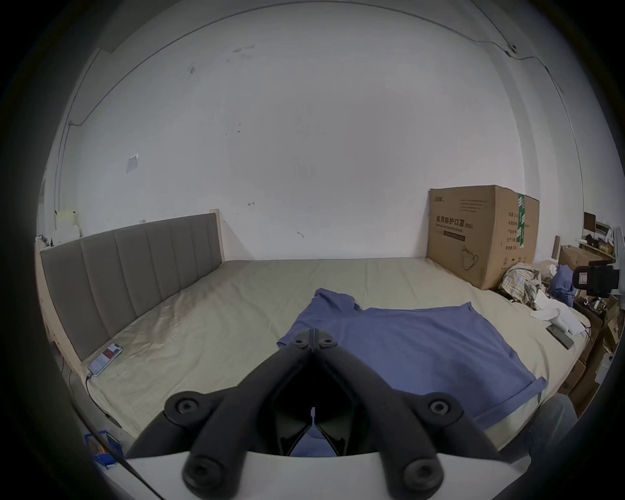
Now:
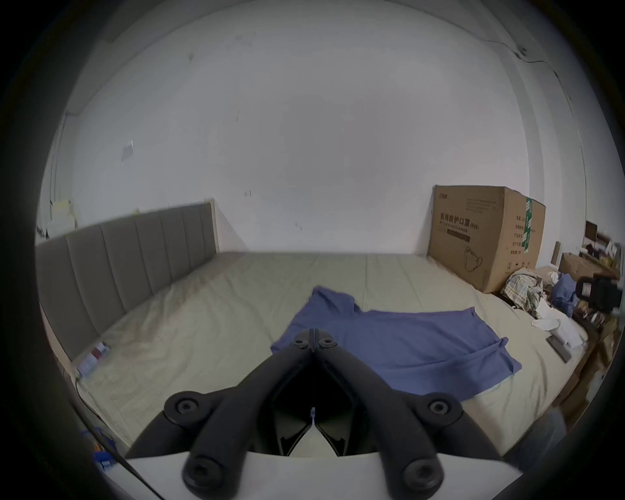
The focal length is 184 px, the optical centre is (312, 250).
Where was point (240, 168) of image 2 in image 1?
[243, 180]
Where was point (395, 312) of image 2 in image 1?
[394, 309]
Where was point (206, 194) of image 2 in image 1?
[211, 206]
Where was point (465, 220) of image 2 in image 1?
[460, 221]
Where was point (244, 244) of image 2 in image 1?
[249, 252]
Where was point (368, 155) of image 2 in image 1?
[364, 164]
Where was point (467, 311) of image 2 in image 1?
[464, 306]
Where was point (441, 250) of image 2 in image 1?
[439, 252]
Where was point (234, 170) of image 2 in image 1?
[237, 182]
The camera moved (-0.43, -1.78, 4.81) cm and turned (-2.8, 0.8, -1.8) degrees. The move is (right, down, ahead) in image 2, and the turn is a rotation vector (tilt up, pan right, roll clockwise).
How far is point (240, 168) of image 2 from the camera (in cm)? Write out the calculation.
In image 1: (243, 180)
Lens distortion: too large to triangulate
Depth: about 107.5 cm
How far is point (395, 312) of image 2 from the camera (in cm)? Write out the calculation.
In image 1: (394, 309)
Lens distortion: too large to triangulate
Depth: about 54.0 cm
